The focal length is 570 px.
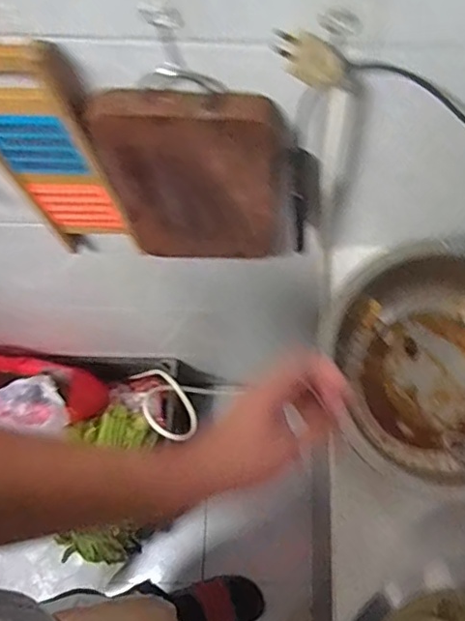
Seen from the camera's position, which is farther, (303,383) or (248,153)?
(248,153)

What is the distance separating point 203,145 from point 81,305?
713mm

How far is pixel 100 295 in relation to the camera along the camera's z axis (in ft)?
3.84

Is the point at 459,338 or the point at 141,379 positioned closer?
the point at 459,338

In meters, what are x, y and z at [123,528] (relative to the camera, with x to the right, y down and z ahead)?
(-0.223, 0.454, 1.198)

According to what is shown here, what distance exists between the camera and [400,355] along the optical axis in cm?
70.6

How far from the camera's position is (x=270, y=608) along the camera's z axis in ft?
4.55

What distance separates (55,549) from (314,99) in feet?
3.66

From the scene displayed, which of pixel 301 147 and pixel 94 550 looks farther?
pixel 94 550

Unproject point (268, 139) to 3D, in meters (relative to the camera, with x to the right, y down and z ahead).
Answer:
(0.034, -0.155, 0.521)

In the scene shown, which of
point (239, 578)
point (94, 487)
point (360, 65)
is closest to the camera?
point (94, 487)

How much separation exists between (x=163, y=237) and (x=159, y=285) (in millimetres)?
515

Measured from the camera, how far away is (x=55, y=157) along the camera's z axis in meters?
0.58

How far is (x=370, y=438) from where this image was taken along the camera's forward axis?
0.67 m

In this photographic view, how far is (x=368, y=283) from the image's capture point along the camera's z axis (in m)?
0.65

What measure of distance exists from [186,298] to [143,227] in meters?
0.59

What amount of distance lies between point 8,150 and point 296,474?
1122mm

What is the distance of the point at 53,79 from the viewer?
49.2cm

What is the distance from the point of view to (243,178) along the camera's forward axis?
0.57 meters

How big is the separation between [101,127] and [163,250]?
21.6cm

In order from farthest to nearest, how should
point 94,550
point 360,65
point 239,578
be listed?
point 239,578 > point 94,550 > point 360,65

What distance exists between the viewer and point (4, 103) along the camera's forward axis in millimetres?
517

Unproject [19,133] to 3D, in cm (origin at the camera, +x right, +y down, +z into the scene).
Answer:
(-19.1, -16.1, 54.6)
